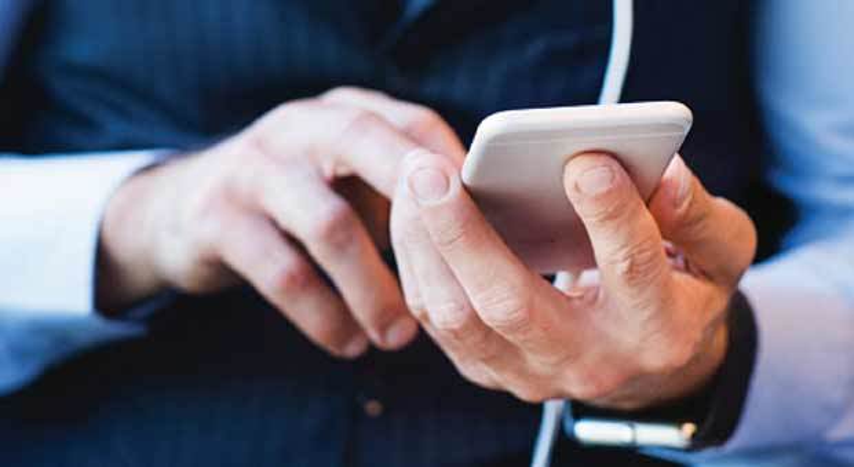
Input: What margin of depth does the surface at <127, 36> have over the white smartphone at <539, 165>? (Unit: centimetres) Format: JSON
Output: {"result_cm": 23.4}
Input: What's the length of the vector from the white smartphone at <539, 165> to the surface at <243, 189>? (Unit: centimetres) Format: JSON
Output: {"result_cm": 18.9}
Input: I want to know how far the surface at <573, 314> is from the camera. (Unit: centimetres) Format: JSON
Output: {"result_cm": 58.7}
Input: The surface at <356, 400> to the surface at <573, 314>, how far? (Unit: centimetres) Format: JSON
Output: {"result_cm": 19.1}
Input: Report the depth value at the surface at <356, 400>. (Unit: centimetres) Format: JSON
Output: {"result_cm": 74.9}
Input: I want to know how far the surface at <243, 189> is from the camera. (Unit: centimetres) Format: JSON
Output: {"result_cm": 67.1}
